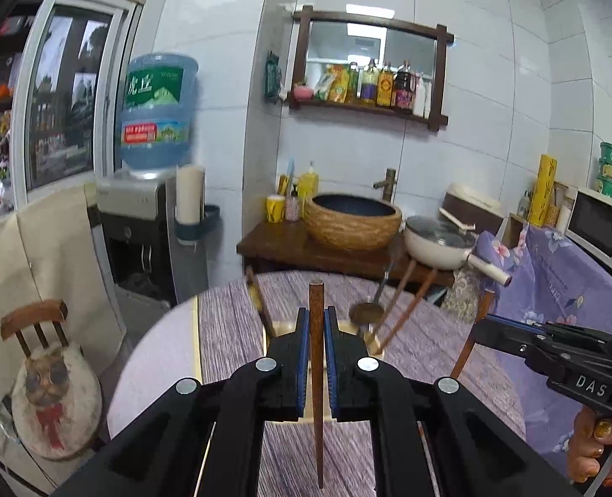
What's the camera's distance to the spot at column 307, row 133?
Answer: ~114.0 cm
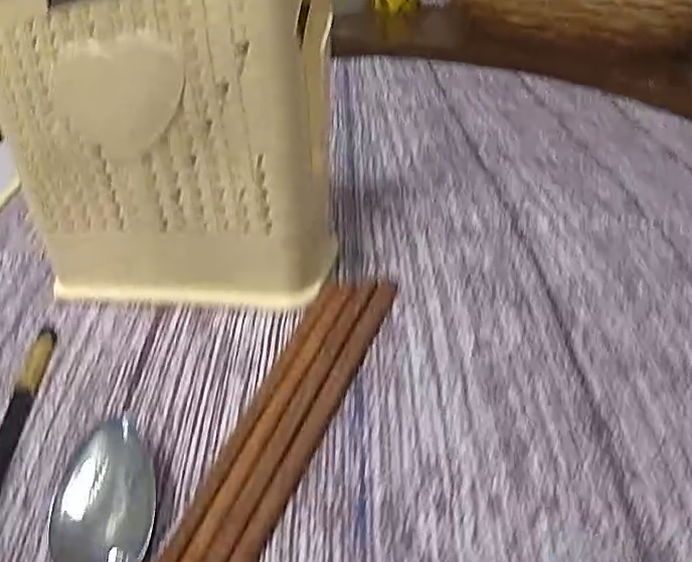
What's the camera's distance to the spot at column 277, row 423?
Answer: ~19.7 cm
